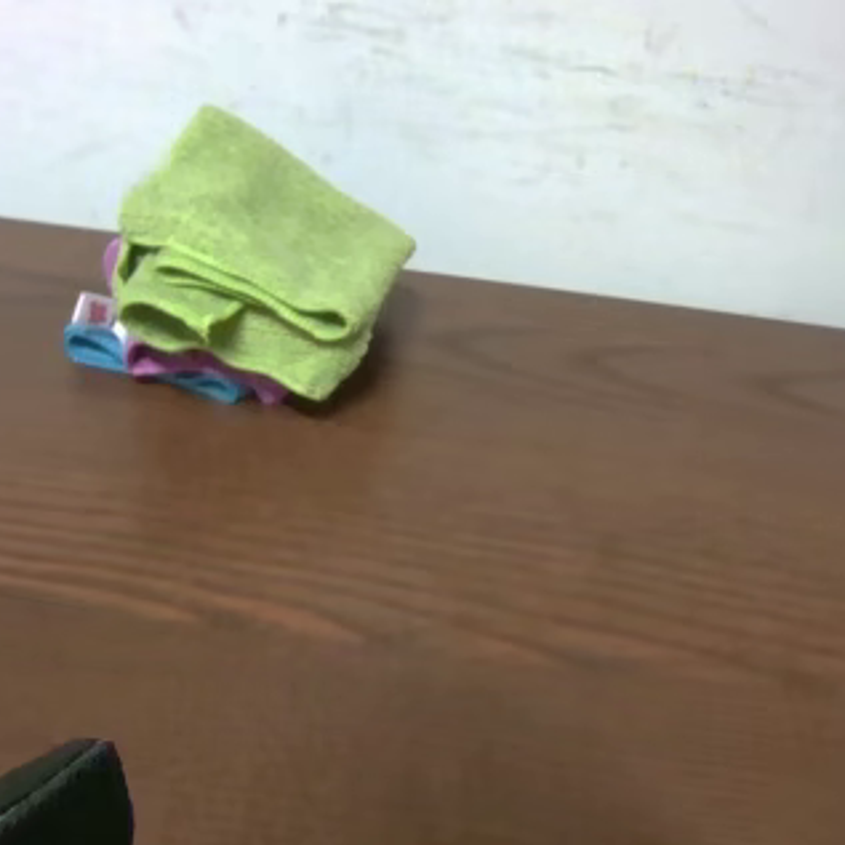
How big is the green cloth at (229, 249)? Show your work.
Real size ≈ 13.0 cm
Opposite edges: (125, 197), (371, 320)
Apparent size = √((371 − 125)² + (320 − 197)²) = 275 px
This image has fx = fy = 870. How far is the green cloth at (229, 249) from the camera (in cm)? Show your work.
Distance = focal length × real size / apparent size = 870 × 13.0 / 275 = 41.1 cm
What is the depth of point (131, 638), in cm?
31.4
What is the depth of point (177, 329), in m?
0.414
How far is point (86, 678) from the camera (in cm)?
29.8
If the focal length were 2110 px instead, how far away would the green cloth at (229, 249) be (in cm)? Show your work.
Distance = focal length × real size / apparent size = 2110 × 13.0 / 275 = 99.7 cm
